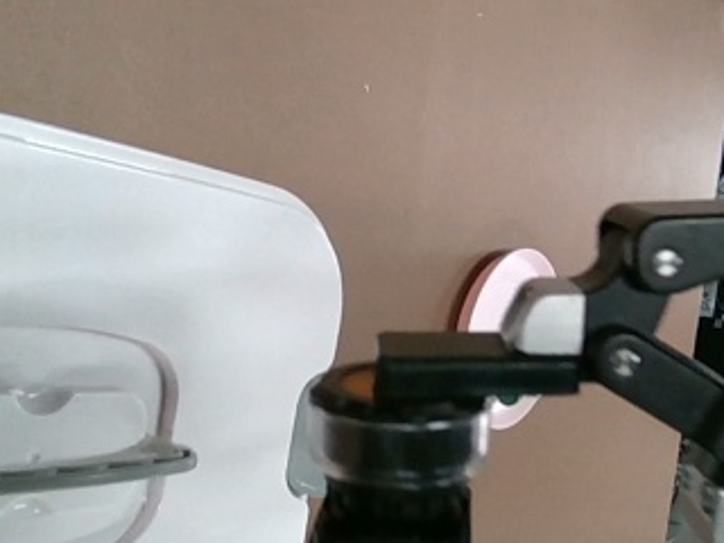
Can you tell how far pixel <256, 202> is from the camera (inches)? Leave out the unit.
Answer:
15.8
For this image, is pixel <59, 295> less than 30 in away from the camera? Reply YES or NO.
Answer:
YES
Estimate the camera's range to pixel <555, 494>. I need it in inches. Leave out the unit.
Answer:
40.7
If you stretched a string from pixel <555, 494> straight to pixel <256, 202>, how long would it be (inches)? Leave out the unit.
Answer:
29.7
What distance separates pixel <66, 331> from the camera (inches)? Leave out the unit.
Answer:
13.4
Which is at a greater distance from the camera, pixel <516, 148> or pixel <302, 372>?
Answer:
pixel <516, 148>
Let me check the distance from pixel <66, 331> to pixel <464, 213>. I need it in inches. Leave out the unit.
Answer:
20.1
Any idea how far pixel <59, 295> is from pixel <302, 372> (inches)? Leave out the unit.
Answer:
5.4
